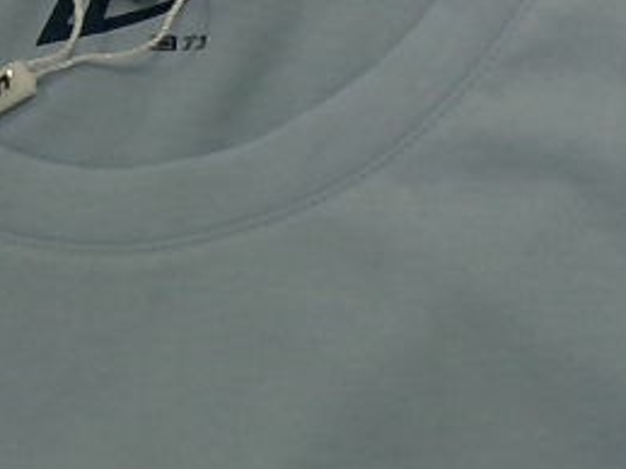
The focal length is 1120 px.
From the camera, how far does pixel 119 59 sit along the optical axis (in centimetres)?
24.5

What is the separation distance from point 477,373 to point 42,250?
0.307 feet

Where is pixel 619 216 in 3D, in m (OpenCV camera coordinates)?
(0.062, -0.004, 0.225)

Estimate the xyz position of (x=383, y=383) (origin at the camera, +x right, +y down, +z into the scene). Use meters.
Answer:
(0.014, 0.029, 0.222)

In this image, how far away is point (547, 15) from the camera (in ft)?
0.777

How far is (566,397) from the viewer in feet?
0.716

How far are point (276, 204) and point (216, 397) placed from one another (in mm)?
41

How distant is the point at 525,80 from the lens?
0.768ft

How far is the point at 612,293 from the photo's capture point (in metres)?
0.222

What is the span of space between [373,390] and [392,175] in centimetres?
4.5

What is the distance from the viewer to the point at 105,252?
0.235 m

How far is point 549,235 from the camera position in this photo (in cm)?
22.6

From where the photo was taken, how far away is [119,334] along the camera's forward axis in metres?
0.230

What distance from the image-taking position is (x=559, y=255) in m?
0.225

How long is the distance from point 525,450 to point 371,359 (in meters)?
0.035

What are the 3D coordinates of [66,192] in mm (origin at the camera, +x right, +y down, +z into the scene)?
(-52, -9, 239)

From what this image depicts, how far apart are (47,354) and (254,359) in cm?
4.3
